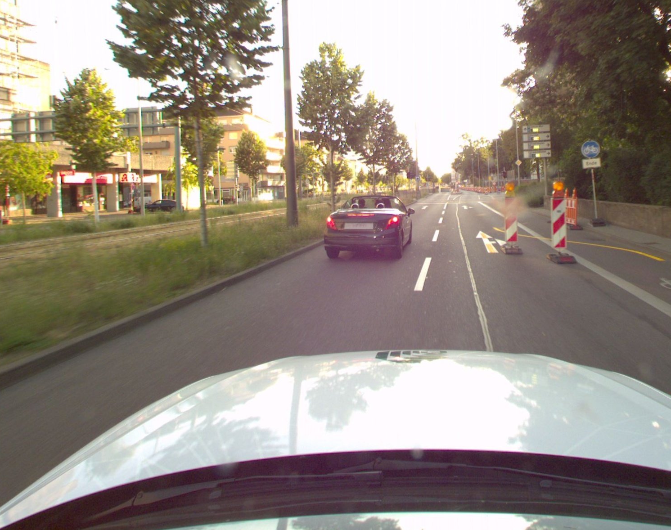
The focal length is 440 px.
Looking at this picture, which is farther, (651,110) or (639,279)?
(651,110)

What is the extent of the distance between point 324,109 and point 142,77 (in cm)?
934

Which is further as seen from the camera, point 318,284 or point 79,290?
point 318,284

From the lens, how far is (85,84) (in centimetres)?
2008

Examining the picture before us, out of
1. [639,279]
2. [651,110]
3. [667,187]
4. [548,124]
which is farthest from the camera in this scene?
[548,124]

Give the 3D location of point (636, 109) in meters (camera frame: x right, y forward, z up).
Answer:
(9.97, 12.54, 4.97)

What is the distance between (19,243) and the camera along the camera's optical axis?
1558 cm

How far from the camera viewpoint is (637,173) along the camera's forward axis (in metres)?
14.6

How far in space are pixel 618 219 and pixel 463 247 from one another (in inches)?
260

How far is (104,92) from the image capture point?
69.4ft

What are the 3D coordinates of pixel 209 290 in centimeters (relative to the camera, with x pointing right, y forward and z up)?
(-180, 700, -32)

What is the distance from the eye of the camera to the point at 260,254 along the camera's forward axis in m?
9.26

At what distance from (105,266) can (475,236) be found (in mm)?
9221

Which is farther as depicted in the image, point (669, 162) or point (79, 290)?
point (669, 162)

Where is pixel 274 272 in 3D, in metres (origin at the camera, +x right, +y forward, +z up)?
(-1.06, 8.44, -0.10)

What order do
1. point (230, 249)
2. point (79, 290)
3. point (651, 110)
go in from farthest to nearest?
point (651, 110) > point (230, 249) > point (79, 290)

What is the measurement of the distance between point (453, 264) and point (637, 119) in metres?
13.4

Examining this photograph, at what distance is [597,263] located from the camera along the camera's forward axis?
25.7 feet

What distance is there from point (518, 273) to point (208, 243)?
6212 millimetres

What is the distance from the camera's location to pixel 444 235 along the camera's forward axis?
1319 cm

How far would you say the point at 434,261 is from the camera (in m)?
8.81

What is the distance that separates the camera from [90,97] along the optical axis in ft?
65.7

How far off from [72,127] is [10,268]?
14.0 metres
